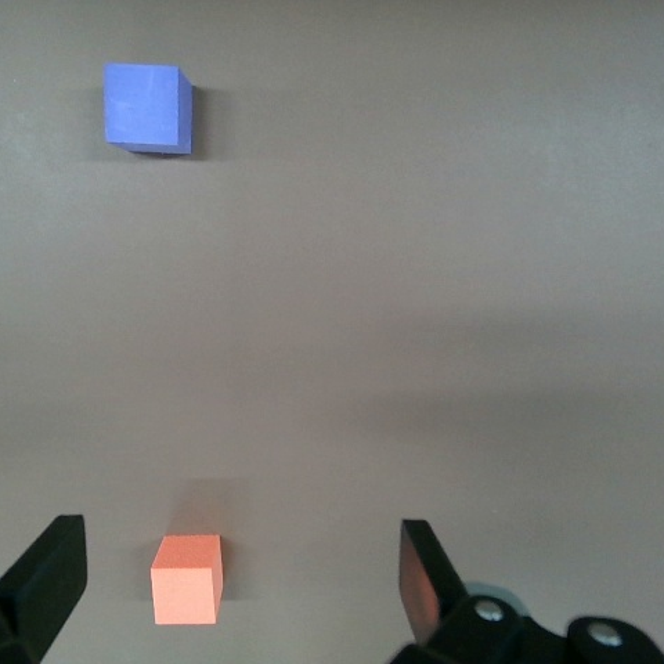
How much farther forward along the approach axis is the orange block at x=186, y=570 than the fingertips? 33.3 centimetres
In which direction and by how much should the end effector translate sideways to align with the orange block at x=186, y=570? left: 8.0 centimetres
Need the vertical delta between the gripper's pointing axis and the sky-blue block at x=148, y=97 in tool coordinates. up: 21.5 centimetres
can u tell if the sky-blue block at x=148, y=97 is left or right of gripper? left
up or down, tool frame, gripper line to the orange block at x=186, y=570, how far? down: 21.0 centimetres
